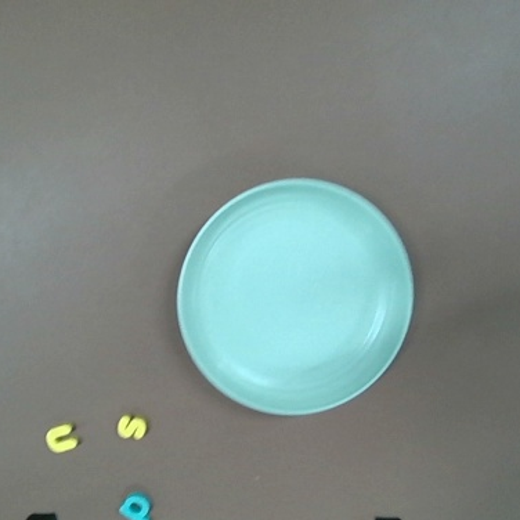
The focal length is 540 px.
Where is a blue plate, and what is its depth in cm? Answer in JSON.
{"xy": [295, 298], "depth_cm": 46.9}
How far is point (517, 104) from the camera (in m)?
0.447
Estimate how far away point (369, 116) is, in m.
0.444
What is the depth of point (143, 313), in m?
0.471
